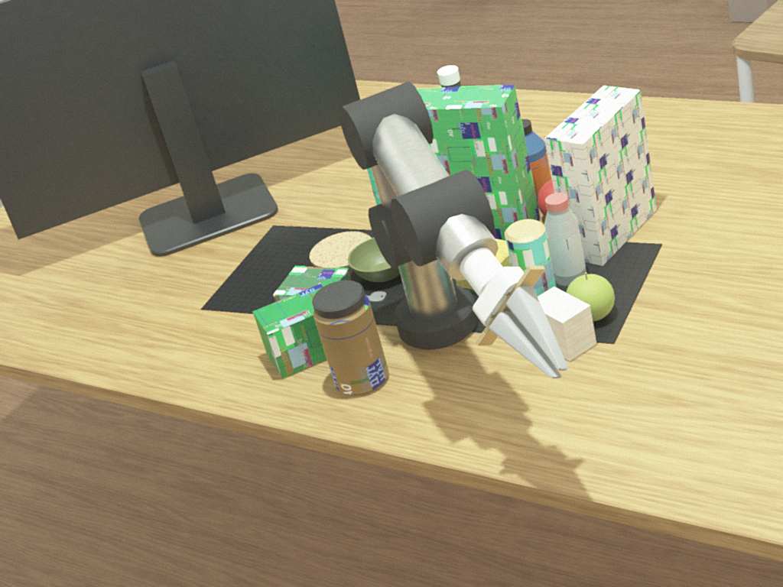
Could you estimate how far the key at (377, 296) is from the camera, in metres? Format: JSON

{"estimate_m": 1.97}

Could you estimate how far the block at (569, 322) is from the camera, in metres? Format: JSON

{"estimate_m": 1.72}

Could you estimate how far the coaster at (336, 249) is from the camera, in metres? Format: JSON

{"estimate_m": 2.10}

Could you estimate how far the bottle at (563, 240) is from the camera, in metres? Format: JSON

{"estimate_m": 1.85}

